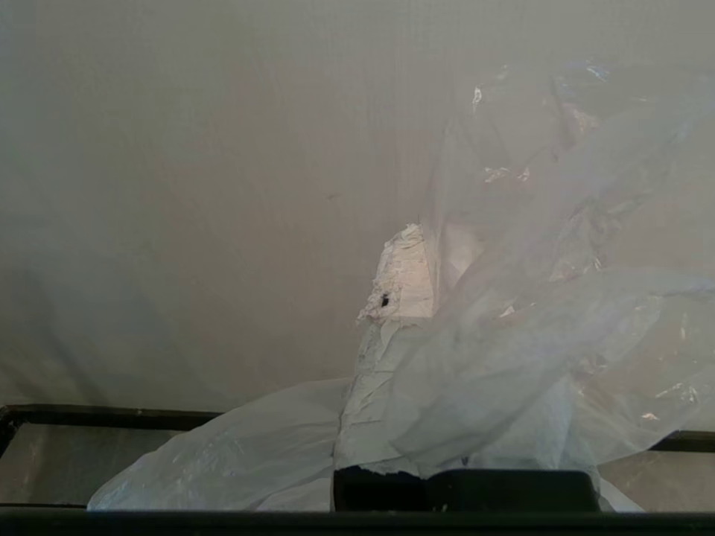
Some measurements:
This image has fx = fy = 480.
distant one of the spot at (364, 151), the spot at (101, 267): The spot at (101, 267).
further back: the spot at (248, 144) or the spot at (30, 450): The spot at (30, 450).
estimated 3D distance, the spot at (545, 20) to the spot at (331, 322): 0.39 meters.
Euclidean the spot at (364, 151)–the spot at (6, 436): 0.80 meters.
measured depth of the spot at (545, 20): 0.32 meters.
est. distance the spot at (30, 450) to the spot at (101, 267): 0.45 meters.
